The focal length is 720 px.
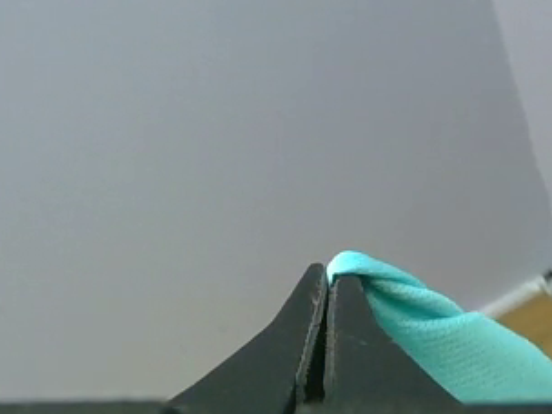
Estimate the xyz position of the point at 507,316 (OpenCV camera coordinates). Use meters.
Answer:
(0.275, 0.131, 0.826)

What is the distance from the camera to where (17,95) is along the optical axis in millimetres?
589

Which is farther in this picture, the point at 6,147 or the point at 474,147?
the point at 474,147

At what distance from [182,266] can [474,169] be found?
12.45 inches

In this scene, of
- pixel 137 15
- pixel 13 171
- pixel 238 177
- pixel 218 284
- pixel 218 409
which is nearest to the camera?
pixel 218 409

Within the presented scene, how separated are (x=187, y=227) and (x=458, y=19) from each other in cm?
32.0

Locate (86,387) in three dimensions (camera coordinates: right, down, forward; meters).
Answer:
(-0.196, 0.189, 0.777)

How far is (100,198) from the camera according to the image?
657 mm

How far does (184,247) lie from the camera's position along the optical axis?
0.707m

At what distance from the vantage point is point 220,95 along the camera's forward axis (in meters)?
0.626

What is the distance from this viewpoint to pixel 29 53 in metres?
0.573

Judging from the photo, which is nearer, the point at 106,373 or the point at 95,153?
the point at 95,153

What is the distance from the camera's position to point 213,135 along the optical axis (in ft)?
2.122

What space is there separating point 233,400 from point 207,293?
66.8cm

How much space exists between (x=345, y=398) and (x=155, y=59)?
1.789 ft

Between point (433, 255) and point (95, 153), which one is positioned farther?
point (433, 255)

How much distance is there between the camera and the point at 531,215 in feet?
2.602

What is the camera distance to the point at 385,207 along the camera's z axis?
29.01 inches

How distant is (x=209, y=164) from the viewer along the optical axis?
66.3 centimetres

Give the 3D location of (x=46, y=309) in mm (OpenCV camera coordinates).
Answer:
(-217, 97, 710)

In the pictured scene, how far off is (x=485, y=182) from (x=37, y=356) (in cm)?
49.2

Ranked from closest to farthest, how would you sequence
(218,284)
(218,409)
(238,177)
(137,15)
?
(218,409), (137,15), (238,177), (218,284)

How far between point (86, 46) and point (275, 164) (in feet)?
0.653
